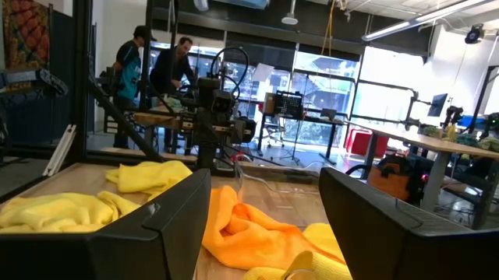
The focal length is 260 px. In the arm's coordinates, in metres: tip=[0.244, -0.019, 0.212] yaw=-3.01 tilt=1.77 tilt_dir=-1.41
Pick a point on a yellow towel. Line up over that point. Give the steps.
Yellow towel: pixel (317, 267)
Spot straight below the gripper: below the image
Gap right in the image ≈ 0.074 m
Gap up in the image ≈ 0.113 m
Image right, in the arm's axes = (cos(yaw), sin(yaw)) = (cos(-3.01), sin(-3.01)) = (-0.991, -0.131)
Image up, in the arm's axes = (-sin(yaw), cos(yaw)) = (0.131, -0.991)
Move = gap right · image right + gap up · image up = 0.074 · (-0.991, -0.131) + 0.113 · (0.131, -0.991) = (-0.059, -0.122) m
Goal = tip + move = (0.244, -0.019) + (-0.059, -0.122) = (0.185, -0.141) m
Length of the move = √((-0.059)² + (-0.122)²) = 0.136 m
Lined up to begin with (within 0.02 m)? 0.136 ≥ 0.02, so no
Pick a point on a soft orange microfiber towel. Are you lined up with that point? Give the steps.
Soft orange microfiber towel: pixel (250, 241)
Spot straight below the gripper: below the image
Gap right in the image ≈ 0.024 m
Gap up in the image ≈ 0.263 m
Image right, in the arm's axes = (cos(yaw), sin(yaw)) = (cos(-3.01), sin(-3.01)) = (-0.991, -0.131)
Image up, in the arm's axes = (-sin(yaw), cos(yaw)) = (0.131, -0.991)
Move = gap right · image right + gap up · image up = 0.024 · (-0.991, -0.131) + 0.263 · (0.131, -0.991) = (0.011, -0.264) m
Goal = tip + move = (0.244, -0.019) + (0.011, -0.264) = (0.255, -0.283) m
Length of the move = √(0.011² + (-0.264)²) = 0.264 m
Lined up (within 0.02 m)? 0.264 ≥ 0.02, so no
